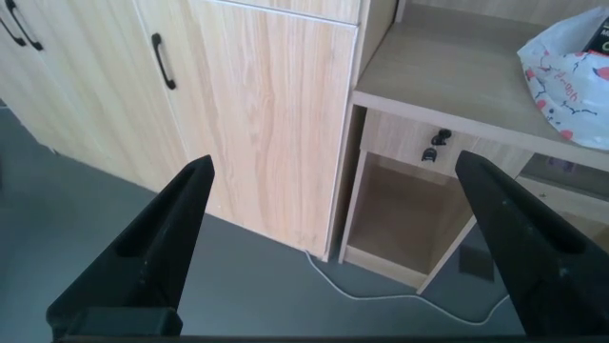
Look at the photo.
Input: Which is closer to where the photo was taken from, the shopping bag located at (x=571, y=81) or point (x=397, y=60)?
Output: The shopping bag located at (x=571, y=81).
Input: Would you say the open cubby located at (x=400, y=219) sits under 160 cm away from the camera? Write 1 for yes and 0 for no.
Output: 1
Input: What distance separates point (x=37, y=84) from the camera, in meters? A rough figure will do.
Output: 1.05 m.
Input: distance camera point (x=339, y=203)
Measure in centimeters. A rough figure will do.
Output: 85 cm.
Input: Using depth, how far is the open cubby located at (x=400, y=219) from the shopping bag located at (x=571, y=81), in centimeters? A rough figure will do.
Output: 67 cm.
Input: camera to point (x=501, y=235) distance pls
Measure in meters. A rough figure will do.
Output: 0.10 m.
